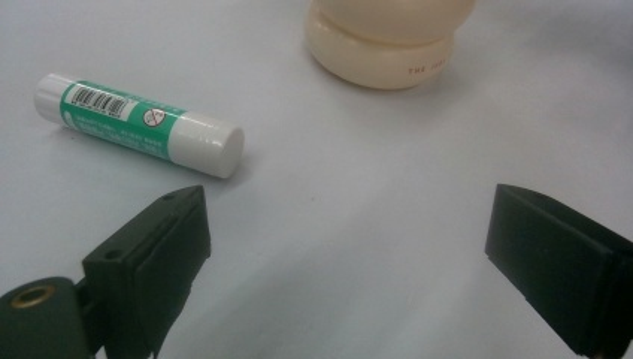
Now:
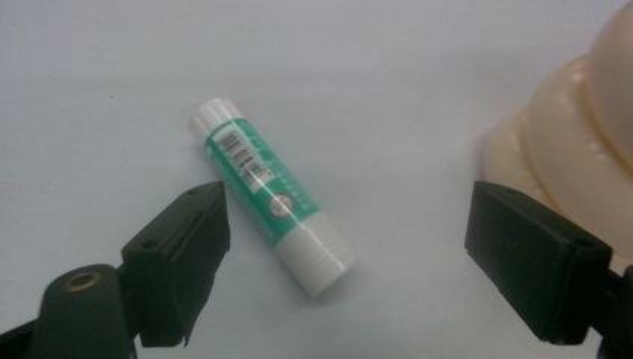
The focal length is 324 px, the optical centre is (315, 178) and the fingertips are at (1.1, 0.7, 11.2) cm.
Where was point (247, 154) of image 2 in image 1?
[104, 97]
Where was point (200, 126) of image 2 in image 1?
[48, 98]
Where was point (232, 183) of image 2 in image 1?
[102, 126]
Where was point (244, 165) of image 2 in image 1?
[106, 105]
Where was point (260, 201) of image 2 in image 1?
[135, 123]
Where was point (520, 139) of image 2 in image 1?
[325, 22]
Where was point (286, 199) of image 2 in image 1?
[157, 110]
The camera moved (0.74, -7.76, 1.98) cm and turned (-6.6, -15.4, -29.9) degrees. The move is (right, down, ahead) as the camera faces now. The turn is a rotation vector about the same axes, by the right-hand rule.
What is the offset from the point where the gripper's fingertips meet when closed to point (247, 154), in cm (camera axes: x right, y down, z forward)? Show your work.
Same point in image 1: (104, 97)
Lens distortion: small
Corrected for the turn = (104, 97) rotated by (6.6, 15.4, 29.9) degrees = (272, -1)
Disparity in y = -1 - 154 = -155 px
Pixels from centre = -1 - 178 = -179 px
Depth = (focal length · move down - pixels from centre · move ahead) / disparity = (324 · (-7.76) - (-179) · 1.98) / (-155) = (-2514.24 - (-354.42)) / (-155) = -2159.82 / (-155) = 13.9 cm
Right of the camera = (x - centre x) · depth / focal length = (247 - 315) · 13.9 / 324 = -2.9 cm
Down from the camera = (y - centre y) · depth / focal length = (154 - 178) · 13.9 / 324 = -1.0 cm
From the fingertips = (right, down, depth) - fingertips = (-2.9, -1.0, 13.9) - (1.1, 0.7, 11.2) = (-4.0, -1.7, 2.7) cm
Between the fingers? no
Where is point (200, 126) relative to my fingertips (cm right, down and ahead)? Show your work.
Same point in image 1: (48, 98)
Lens distortion: small
Corrected for the turn = (48, 98) rotated by (6.6, 15.4, 29.9) degrees = (231, -20)
Disparity in y = -20 - 126 = -146 px
Pixels from centre = -20 - 178 = -198 px
Depth = (focal length · move down - pixels from centre · move ahead) / disparity = (324 · (-7.76) - (-198) · 1.98) / (-146) = (-2514.24 - (-392.04)) / (-146) = -2122.2 / (-146) = 14.5 cm
Right of the camera = (x - centre x) · depth / focal length = (200 - 315) · 14.5 / 324 = -5.1 cm
Down from the camera = (y - centre y) · depth / focal length = (126 - 178) · 14.5 / 324 = -2.3 cm
From the fingertips = (right, down, depth) - fingertips = (-5.1, -2.3, 14.5) - (1.1, 0.7, 11.2) = (-6.2, -3.0, 3.3) cm
Between the fingers? no
